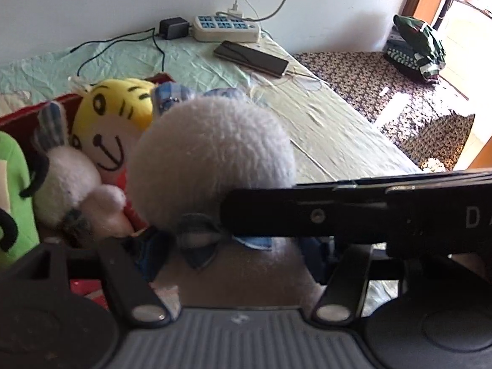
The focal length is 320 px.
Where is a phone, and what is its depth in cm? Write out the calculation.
Location: (252, 59)
Edge pixels: (217, 46), (285, 70)
Span in pixels = √((285 − 217)² + (70 − 46)²) = 72 px
Actual span ≈ 16.8 cm
Depth = focal length × actual span ÷ span in pixels = 320 × 16.8 ÷ 72 = 74.7 cm
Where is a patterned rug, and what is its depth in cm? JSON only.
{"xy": [381, 93], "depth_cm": 100.3}
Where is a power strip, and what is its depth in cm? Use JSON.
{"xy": [226, 28], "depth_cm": 75.0}
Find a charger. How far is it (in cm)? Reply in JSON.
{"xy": [174, 28], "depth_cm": 71.4}
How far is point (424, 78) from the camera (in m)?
1.117
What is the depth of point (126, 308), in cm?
6.1
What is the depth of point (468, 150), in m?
1.558
